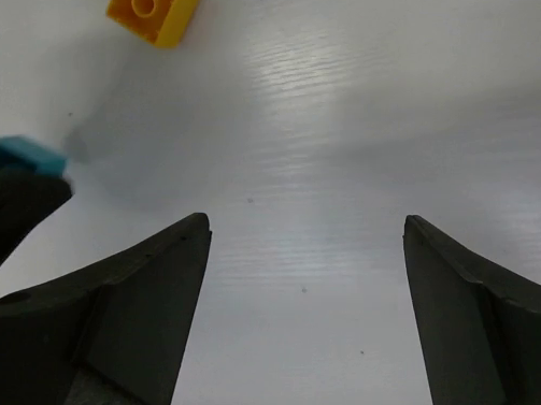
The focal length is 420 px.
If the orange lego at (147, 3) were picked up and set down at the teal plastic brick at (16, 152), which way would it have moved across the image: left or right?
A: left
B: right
A: left
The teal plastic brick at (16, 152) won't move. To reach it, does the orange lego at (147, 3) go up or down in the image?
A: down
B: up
A: down
